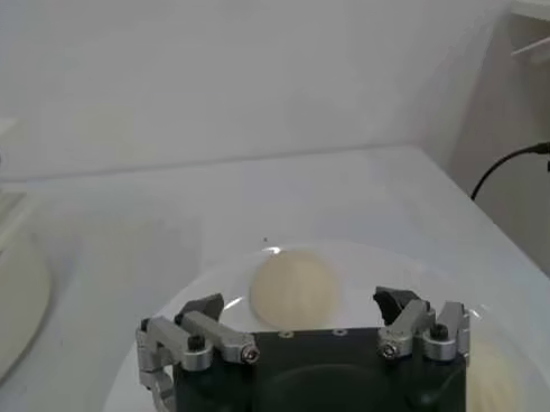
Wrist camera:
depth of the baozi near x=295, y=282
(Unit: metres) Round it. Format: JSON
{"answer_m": 0.38}

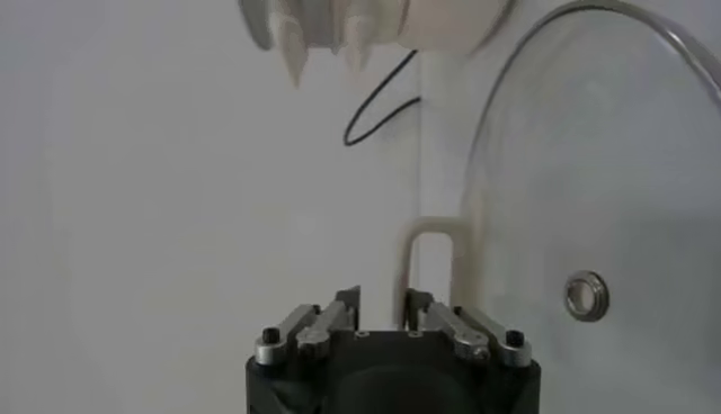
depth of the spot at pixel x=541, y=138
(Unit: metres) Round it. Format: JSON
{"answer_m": 0.27}

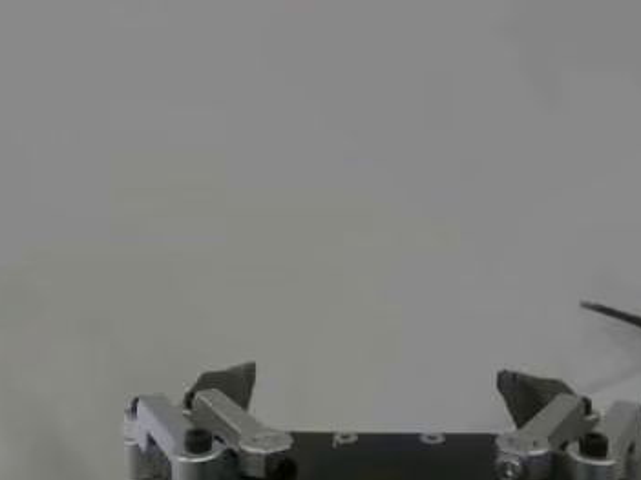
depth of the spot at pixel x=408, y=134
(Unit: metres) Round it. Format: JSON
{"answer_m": 0.64}

